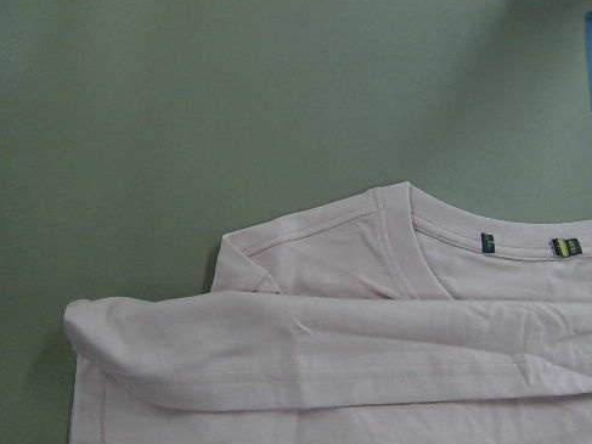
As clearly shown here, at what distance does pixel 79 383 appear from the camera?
27.0cm

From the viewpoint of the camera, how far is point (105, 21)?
13.54 inches

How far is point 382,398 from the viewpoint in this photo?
11.46 inches

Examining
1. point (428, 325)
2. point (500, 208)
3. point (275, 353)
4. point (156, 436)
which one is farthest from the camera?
point (500, 208)

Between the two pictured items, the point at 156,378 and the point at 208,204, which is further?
the point at 208,204

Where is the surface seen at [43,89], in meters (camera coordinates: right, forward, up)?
(-0.141, 0.321, 0.074)

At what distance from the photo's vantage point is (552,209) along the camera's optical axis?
35.1 cm

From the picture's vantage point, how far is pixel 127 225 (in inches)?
11.89

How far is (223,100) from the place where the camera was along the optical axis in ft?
1.111

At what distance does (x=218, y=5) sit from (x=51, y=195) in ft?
0.521

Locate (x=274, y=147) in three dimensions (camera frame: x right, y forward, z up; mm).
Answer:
(-13, 333, 44)

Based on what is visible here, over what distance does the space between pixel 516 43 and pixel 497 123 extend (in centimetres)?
7.0

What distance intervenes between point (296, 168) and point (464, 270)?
115 millimetres

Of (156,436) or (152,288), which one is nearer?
(156,436)

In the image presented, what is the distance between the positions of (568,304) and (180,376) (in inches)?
8.84

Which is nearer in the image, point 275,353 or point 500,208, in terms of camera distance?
point 275,353

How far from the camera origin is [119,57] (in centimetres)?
33.7

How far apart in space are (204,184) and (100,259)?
0.225 feet

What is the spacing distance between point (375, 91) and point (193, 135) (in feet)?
0.388

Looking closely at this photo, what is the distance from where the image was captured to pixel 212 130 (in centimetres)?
33.0

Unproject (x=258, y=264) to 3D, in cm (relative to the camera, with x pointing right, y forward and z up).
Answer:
(-2.0, 30.5, -2.3)

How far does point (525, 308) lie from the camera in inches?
12.70

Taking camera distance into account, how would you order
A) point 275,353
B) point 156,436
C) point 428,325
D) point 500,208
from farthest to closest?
1. point 500,208
2. point 428,325
3. point 275,353
4. point 156,436
